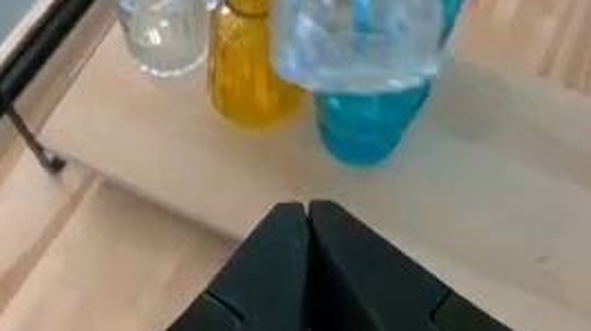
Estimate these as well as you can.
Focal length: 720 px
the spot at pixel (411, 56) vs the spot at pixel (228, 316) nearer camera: The spot at pixel (228, 316)
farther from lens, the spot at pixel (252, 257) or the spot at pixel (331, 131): The spot at pixel (331, 131)
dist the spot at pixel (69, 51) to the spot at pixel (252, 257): 20.9 inches
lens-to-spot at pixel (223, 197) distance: 18.6 inches
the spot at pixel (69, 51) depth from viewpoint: 22.6 inches
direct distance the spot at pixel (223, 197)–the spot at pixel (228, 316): 16.0 inches
